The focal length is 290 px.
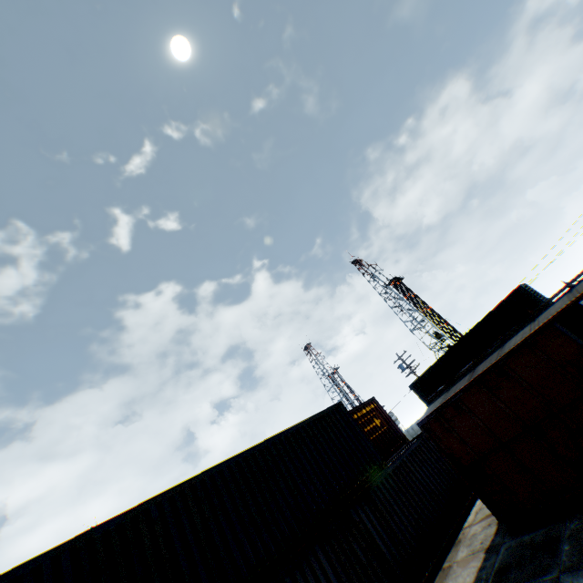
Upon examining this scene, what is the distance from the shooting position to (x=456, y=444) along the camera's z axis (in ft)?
29.7

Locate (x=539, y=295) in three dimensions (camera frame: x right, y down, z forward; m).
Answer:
(17.74, 0.29, 20.83)

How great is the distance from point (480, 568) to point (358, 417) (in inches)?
341

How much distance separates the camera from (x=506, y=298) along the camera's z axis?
21.0 metres

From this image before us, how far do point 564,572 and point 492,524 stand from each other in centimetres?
439

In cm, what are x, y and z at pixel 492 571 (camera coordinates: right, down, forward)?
(514, 717, 746)

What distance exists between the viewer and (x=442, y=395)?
10.3 metres

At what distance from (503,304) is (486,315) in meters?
1.33

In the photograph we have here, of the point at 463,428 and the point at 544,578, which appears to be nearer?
the point at 544,578

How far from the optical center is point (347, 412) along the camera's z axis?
12.8 meters

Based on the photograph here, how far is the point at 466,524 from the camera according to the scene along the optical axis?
1093cm

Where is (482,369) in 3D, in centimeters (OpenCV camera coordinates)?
(564, 230, 861)

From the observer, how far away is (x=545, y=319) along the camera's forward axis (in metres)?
7.50

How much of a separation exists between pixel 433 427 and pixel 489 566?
3416mm

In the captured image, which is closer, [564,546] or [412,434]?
[564,546]

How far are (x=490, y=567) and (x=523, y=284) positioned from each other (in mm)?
19626

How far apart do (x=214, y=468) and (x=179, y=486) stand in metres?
1.06

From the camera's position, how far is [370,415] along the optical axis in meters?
17.0

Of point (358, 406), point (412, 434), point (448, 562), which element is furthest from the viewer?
point (412, 434)

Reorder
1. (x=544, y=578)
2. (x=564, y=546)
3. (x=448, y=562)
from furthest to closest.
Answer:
(x=448, y=562)
(x=564, y=546)
(x=544, y=578)

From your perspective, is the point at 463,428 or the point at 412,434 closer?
the point at 463,428

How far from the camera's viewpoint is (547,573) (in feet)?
20.1

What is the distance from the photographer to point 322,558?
326 inches
